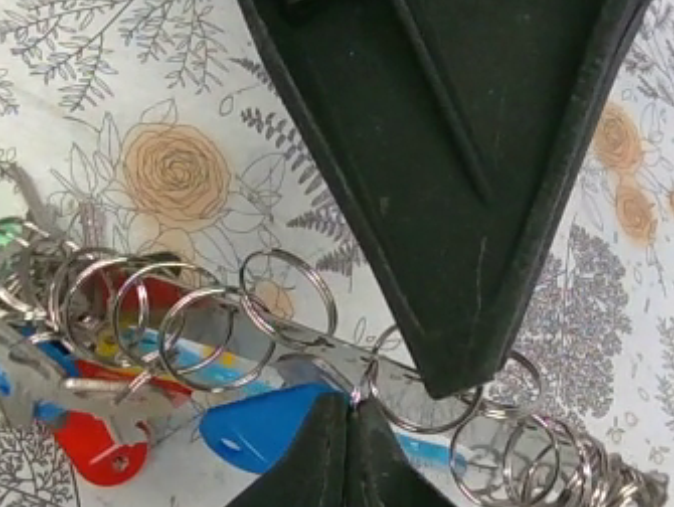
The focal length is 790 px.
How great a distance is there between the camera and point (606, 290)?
0.371 meters

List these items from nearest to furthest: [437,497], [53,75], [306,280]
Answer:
[437,497] → [53,75] → [306,280]

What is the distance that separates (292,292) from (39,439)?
10.1 cm

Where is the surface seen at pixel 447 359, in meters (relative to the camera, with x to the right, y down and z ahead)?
(0.020, 0.019, 0.139)

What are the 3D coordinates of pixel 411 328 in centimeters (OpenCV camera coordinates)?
(1.3, 1.4, 14.0)

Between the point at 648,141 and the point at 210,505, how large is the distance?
300 millimetres

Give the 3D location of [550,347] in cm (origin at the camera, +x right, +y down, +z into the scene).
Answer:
(9.4, 4.1, 34.4)

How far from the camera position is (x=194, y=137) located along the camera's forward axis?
288 millimetres

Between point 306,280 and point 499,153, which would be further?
point 306,280

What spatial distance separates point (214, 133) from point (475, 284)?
0.583 ft

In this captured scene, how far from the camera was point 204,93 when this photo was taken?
29.5 cm

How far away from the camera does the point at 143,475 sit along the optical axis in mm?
244

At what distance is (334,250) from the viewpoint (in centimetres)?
30.3

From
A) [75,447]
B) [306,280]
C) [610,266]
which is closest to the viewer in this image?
[75,447]

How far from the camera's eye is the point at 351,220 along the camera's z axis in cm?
14.0

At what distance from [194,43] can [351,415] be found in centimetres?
20.5

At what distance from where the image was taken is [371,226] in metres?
0.139

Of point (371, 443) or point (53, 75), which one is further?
point (53, 75)

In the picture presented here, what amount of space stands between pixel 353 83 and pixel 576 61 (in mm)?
37

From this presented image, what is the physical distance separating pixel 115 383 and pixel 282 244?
10.7 cm

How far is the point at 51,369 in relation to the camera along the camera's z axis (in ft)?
0.653

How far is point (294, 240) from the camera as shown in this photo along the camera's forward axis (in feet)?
0.972

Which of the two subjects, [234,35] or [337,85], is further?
[234,35]
